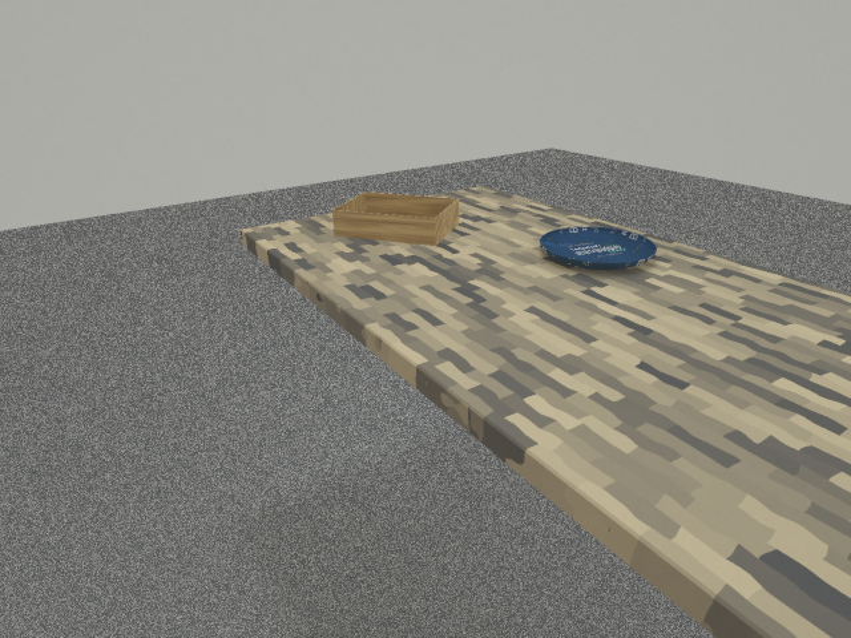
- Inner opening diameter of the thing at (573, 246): 158 millimeters
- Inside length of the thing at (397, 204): 170 millimeters
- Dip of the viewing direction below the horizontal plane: 26°
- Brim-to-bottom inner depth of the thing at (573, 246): 17 millimeters
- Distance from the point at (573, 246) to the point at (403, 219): 261 millimeters
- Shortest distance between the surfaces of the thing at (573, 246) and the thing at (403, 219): 155 millimeters
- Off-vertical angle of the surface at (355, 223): 0°
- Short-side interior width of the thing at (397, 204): 120 millimeters
